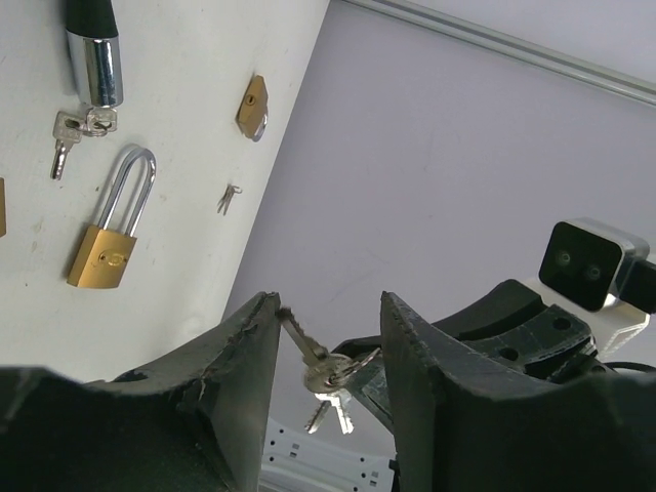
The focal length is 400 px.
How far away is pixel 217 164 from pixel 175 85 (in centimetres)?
16.0

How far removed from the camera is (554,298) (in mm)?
223

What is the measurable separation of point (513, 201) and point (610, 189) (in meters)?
0.197

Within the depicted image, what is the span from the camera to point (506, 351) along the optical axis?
18.6 centimetres

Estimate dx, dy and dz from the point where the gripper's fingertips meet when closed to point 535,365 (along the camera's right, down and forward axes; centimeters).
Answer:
(9.5, 3.5, 3.4)

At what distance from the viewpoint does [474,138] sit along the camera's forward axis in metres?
0.813

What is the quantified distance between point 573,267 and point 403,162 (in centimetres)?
62.8

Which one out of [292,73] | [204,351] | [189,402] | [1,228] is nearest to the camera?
[189,402]

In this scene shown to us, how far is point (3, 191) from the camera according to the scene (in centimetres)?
20.2

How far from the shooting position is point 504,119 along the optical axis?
80.9cm

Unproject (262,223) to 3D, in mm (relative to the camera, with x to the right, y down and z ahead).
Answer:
(-135, -54, 831)

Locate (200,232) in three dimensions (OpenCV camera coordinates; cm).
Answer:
(-16.5, -2.3, 51.7)

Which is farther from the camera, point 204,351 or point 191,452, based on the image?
point 204,351

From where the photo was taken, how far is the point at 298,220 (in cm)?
83.0

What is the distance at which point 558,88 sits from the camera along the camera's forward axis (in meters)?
0.803

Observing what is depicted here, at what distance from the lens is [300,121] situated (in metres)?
0.822

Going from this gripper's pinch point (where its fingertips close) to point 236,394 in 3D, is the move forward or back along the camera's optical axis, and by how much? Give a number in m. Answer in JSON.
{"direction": "back", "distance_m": 0.061}

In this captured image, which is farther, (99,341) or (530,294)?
(99,341)

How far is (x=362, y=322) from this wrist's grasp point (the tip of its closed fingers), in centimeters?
70.0

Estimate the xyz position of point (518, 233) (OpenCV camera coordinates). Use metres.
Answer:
(0.386, -0.034, 0.814)

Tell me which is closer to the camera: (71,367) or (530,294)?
(530,294)

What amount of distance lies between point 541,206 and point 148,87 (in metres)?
0.764

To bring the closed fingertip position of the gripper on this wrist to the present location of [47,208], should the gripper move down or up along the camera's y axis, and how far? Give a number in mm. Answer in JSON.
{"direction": "up", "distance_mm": 44}

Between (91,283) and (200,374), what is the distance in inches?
10.70

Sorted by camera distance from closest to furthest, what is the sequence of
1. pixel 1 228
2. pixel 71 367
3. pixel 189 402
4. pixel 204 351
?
1. pixel 189 402
2. pixel 204 351
3. pixel 1 228
4. pixel 71 367

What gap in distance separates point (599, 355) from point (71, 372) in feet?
1.244

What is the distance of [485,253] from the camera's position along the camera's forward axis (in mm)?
818
